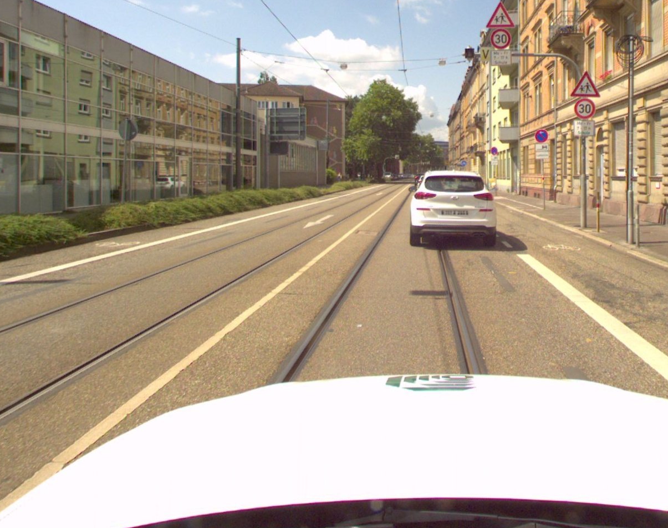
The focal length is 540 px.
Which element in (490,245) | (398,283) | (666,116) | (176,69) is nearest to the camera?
(398,283)

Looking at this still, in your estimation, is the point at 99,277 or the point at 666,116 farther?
the point at 666,116

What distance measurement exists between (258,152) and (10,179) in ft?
82.4

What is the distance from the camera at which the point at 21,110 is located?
1839 centimetres

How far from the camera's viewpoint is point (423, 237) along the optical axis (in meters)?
11.1

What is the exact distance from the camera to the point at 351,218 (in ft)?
62.5

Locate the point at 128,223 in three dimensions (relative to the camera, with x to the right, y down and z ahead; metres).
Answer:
(-5.30, -1.18, 15.46)

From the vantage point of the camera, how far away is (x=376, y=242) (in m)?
12.2

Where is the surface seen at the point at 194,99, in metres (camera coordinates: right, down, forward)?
(-8.26, -9.95, 33.38)

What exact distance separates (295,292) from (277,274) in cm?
147

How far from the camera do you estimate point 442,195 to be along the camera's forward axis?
34.1 ft

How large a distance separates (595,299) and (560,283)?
101 centimetres

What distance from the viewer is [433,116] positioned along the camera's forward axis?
63.6m

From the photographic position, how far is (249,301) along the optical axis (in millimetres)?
6837

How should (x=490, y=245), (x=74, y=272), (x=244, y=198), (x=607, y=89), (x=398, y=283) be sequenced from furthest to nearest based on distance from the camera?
(x=244, y=198), (x=607, y=89), (x=490, y=245), (x=74, y=272), (x=398, y=283)

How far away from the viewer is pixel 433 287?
24.0ft

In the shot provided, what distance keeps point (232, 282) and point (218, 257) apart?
2625 millimetres

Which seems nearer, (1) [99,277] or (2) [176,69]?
(1) [99,277]

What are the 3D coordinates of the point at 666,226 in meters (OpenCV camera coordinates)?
(9.32, -0.96, 13.83)

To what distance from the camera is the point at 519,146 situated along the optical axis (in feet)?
119

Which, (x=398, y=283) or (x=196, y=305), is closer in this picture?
(x=196, y=305)

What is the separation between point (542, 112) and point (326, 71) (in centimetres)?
1542

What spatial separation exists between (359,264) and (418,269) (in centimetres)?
116
